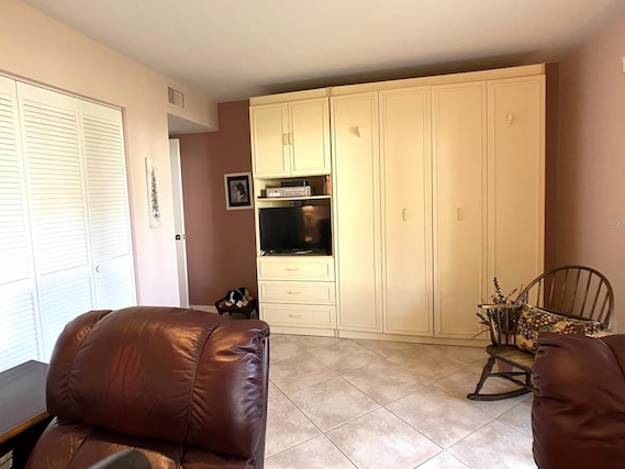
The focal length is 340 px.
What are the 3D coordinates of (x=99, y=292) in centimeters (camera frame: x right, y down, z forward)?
(-153, 41, 240)

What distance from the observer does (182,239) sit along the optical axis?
13.9ft

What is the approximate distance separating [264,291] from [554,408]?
2.85 m

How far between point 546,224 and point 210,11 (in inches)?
133

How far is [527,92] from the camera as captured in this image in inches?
111

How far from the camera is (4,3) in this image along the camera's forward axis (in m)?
1.73

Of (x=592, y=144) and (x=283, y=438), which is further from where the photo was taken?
(x=592, y=144)

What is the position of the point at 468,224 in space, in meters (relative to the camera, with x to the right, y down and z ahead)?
(1.36, -0.09, 3.02)

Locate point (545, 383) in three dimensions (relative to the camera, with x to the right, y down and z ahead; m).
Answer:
(0.65, 0.42, 0.99)

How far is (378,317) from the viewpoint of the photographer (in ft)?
10.8

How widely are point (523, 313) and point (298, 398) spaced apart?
5.20 feet

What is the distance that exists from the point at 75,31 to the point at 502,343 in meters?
3.49

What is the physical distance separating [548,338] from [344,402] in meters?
1.59

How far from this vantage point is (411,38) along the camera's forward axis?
98.0 inches

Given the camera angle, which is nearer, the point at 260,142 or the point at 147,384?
the point at 147,384

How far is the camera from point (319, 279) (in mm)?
3394

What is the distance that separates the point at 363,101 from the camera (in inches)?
122

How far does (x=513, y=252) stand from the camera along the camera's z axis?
297 centimetres

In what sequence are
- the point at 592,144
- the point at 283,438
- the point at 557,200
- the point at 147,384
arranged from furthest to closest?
the point at 557,200 → the point at 592,144 → the point at 283,438 → the point at 147,384

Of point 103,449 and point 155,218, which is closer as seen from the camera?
point 103,449

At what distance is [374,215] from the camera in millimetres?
3184

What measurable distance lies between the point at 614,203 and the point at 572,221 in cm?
60

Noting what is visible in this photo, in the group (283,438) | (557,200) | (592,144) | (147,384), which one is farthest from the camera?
(557,200)
